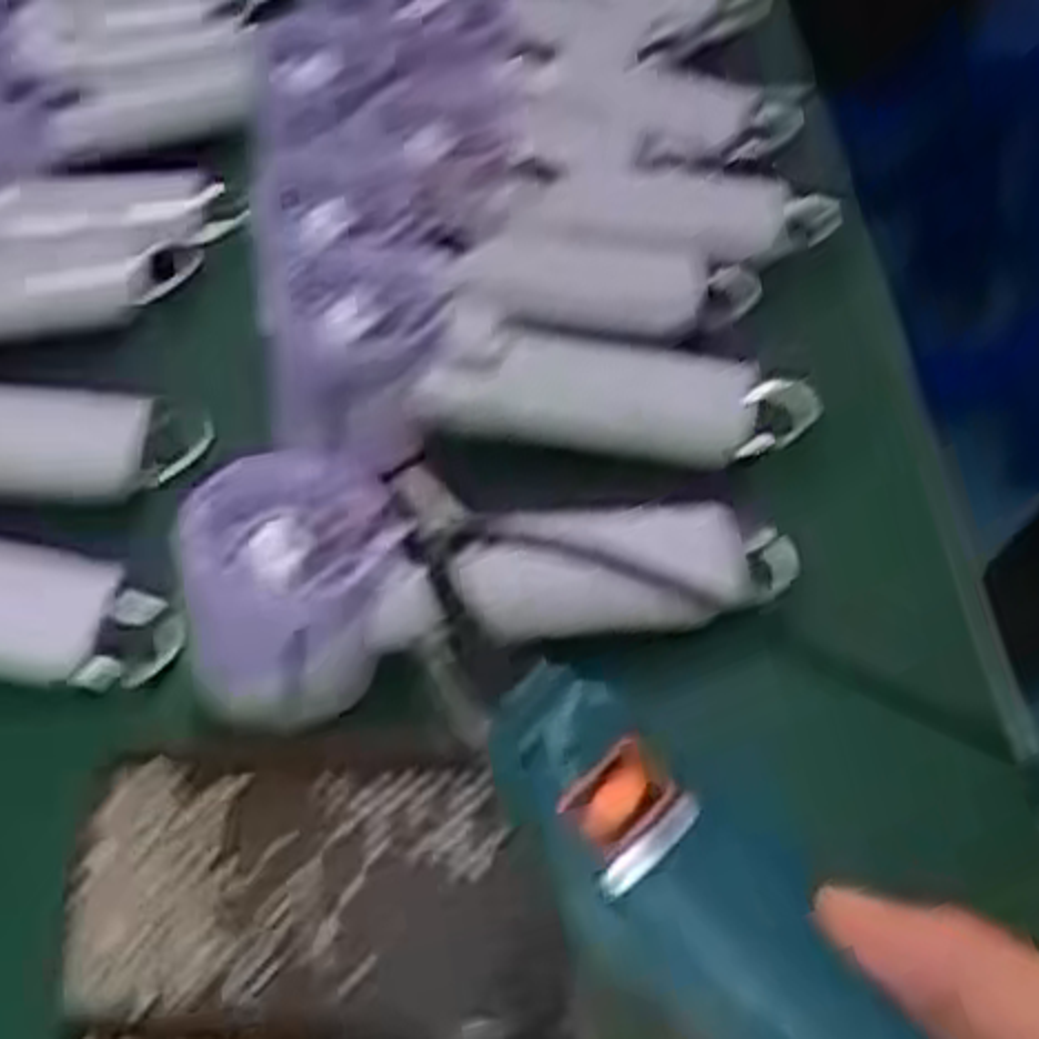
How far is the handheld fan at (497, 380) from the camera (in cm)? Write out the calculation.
Edges: (285, 277), (818, 419)
Real span: about 20.1 cm
Span in the image = sqrt((818 - 285)^2 + (419 - 277)^2) = 552 px
Focal length: about 1560 px
Distance from the camera = focal length * real span / span in the image = 1560 * 20.1 / 552 = 56.8 cm
